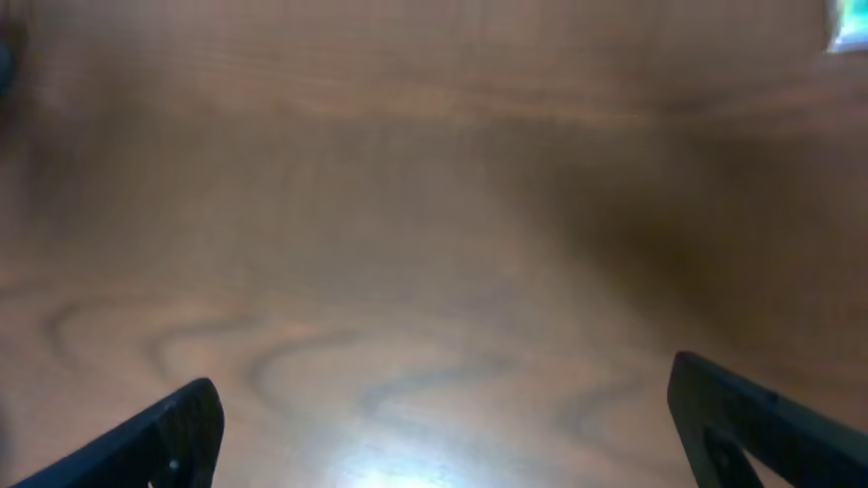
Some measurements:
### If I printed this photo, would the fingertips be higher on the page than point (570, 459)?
Yes.

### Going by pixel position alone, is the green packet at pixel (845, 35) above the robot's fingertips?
Yes.

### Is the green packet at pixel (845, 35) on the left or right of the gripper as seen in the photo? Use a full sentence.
To line up with the green packet at pixel (845, 35), the gripper must shift right.

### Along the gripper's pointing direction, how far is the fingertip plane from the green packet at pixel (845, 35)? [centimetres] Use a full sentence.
The green packet at pixel (845, 35) lies ahead of the gripper tips, along the gripper axis, by 26.1cm.

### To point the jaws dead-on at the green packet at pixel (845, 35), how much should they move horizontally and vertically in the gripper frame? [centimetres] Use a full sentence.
To center the green packet at pixel (845, 35) on the tool axis, the gripper moves 28.2cm to the right and 7.5cm up.

